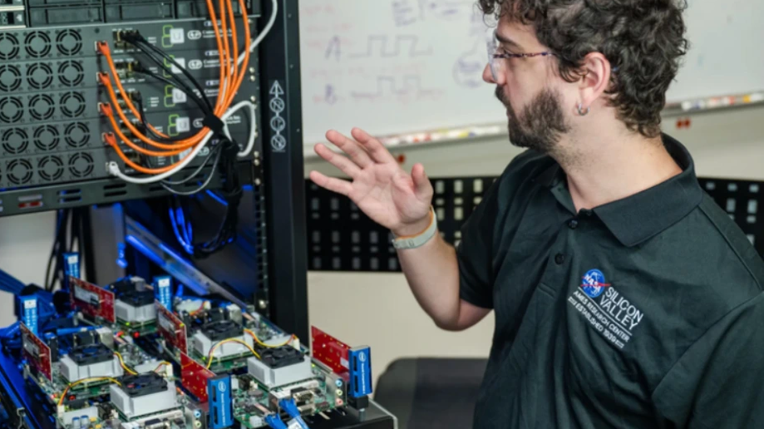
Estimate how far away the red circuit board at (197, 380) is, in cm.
149.9
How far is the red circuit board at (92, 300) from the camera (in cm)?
182.8
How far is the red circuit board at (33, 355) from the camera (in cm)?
157.6
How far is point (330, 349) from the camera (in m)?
1.56
